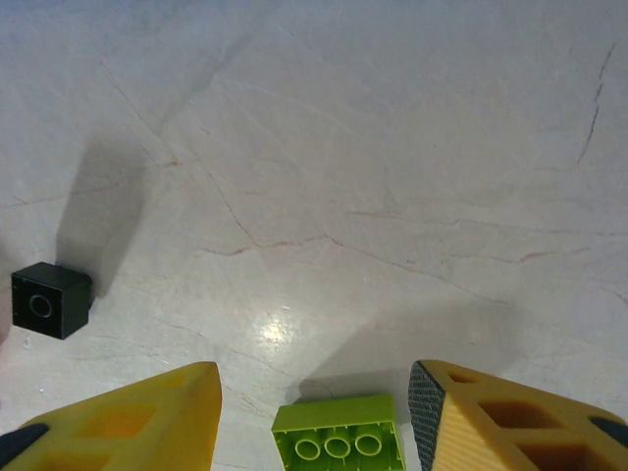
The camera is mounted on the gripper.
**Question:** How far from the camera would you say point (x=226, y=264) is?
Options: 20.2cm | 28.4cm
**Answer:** 20.2cm

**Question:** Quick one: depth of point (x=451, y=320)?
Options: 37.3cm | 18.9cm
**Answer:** 18.9cm

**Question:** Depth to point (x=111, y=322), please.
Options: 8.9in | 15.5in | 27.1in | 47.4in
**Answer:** 8.9in

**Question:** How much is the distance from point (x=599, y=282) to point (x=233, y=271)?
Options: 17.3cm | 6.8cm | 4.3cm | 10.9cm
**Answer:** 17.3cm

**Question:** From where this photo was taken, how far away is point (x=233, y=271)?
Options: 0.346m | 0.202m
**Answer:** 0.202m

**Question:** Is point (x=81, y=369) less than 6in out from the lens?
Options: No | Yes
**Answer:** No

